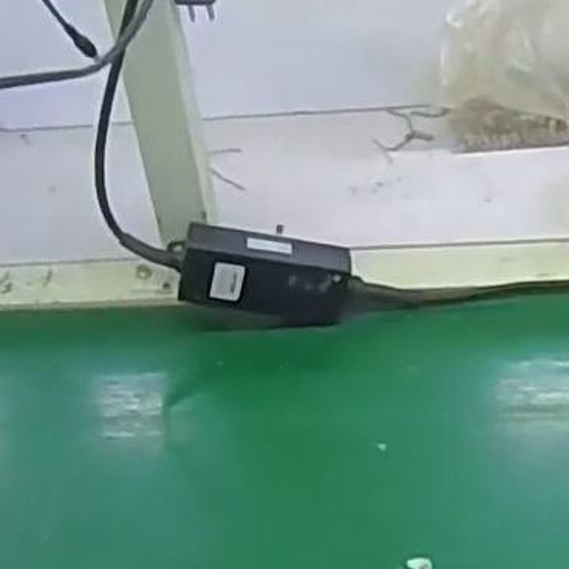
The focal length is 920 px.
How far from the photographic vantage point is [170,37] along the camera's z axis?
585 mm

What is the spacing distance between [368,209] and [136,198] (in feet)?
0.70

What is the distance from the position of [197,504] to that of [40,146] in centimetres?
46.3

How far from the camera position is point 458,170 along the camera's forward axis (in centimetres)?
79.7

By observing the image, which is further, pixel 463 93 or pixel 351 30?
pixel 351 30

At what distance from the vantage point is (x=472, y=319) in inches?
26.02

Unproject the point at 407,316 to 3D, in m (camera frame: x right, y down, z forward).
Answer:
(0.089, 0.023, 0.667)

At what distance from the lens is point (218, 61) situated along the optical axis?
0.88 metres

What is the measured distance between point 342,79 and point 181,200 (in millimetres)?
376

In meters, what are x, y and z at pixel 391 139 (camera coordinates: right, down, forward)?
(0.100, -0.134, 0.850)

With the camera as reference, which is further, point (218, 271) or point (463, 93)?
point (463, 93)

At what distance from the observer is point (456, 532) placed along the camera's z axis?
0.58m

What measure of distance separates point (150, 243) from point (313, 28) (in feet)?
1.27

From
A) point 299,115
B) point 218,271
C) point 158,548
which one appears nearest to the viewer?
point 158,548

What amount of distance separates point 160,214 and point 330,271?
0.13m

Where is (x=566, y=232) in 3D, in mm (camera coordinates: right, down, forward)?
(219, -40, 709)

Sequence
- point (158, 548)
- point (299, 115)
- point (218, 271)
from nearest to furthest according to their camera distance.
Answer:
point (158, 548) → point (218, 271) → point (299, 115)

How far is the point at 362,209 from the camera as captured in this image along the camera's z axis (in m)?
0.76

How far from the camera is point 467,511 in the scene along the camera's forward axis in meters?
0.58

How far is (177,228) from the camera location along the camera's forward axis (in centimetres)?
66.7

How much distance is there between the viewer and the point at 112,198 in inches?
24.16

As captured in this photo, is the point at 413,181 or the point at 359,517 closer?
the point at 359,517

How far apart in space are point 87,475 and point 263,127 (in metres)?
0.45
